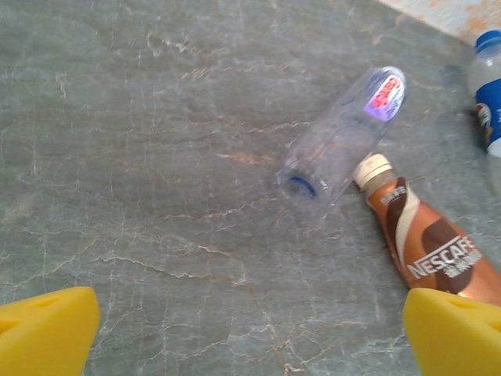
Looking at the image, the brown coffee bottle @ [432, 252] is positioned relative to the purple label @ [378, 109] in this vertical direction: down.
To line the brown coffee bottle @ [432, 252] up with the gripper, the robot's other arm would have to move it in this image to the left.
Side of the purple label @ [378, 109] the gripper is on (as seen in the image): left
